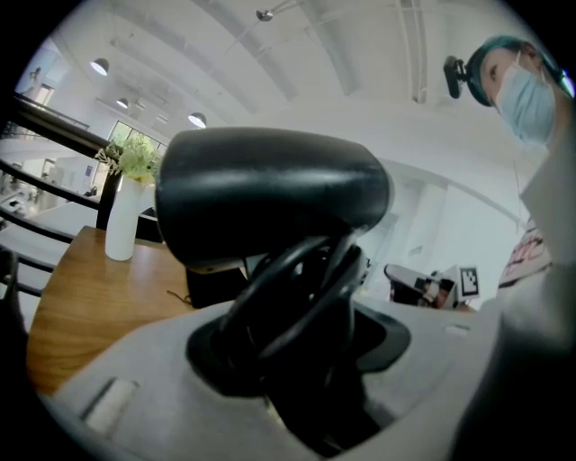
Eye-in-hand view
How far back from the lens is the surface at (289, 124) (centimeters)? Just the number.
229.7

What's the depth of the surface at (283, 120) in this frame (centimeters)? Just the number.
245.4

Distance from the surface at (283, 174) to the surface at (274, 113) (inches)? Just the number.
153.8

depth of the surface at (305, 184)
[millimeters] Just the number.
66

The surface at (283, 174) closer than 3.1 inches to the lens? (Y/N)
Y.

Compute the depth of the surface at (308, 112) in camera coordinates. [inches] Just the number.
82.1

